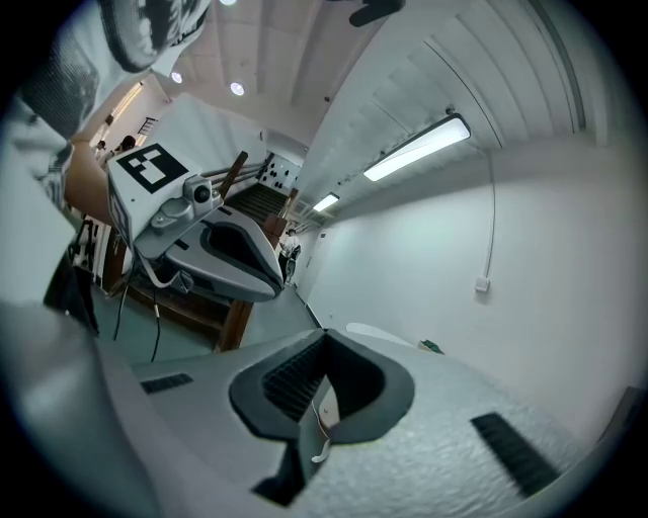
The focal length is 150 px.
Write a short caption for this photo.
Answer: A fisheye view from a grey device shows a white-walled room with bright ceiling lights and a similar device at the left.
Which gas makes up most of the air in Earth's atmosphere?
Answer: Nitrogen
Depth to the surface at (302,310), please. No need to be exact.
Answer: ~11 ft
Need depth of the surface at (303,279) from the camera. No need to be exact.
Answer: ~15 ft
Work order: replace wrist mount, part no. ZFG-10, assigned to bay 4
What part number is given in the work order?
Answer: ZFG-10
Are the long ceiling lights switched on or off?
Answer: Switched on
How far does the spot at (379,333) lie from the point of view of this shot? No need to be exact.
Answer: ~4 ft
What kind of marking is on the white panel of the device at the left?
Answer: A black and white blocky square pattern
